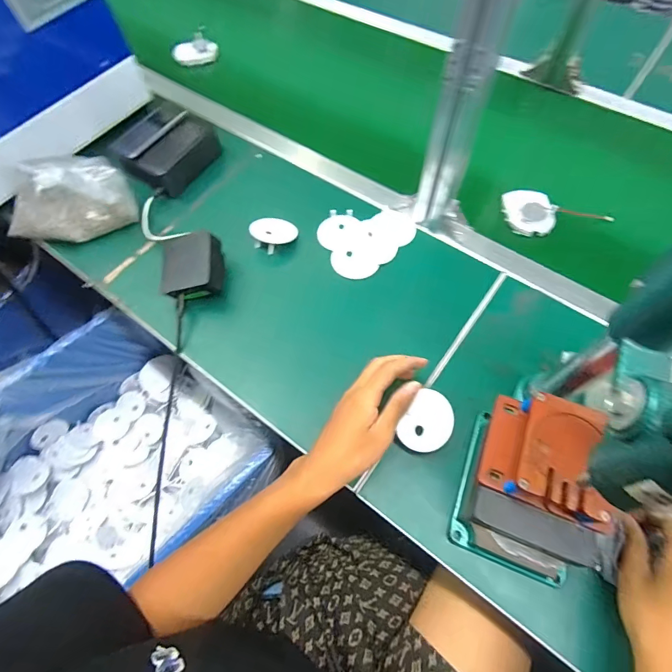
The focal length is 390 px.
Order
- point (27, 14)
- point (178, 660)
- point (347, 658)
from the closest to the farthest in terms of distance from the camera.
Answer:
point (178, 660) → point (347, 658) → point (27, 14)

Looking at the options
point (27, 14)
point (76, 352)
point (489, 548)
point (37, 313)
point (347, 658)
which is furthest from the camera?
point (37, 313)

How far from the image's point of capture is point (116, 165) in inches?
23.75

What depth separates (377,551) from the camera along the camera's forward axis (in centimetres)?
56.7

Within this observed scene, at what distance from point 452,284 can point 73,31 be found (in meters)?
0.622

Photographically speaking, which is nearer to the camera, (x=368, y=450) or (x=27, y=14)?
(x=368, y=450)

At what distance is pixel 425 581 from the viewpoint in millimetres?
511

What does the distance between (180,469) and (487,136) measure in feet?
3.119

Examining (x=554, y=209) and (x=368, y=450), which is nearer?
(x=368, y=450)

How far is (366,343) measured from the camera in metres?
0.536

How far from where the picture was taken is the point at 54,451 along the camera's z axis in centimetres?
75.1

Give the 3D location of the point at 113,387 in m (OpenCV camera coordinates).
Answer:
(-0.462, 0.107, 0.817)

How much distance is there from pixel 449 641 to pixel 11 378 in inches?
28.87

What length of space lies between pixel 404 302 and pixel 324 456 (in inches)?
9.86

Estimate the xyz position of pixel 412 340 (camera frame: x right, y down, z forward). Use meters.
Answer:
(0.103, 0.006, 0.530)

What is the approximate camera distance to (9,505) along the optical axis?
698 millimetres

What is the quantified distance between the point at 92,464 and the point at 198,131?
65.4 centimetres

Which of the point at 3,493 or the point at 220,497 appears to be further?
the point at 3,493

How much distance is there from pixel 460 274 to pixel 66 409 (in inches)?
29.41

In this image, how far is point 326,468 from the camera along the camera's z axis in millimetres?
362

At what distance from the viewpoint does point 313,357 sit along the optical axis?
537 millimetres

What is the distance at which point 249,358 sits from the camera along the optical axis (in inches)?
20.62

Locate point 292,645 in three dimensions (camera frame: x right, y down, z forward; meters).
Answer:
(-0.049, 0.352, 0.447)
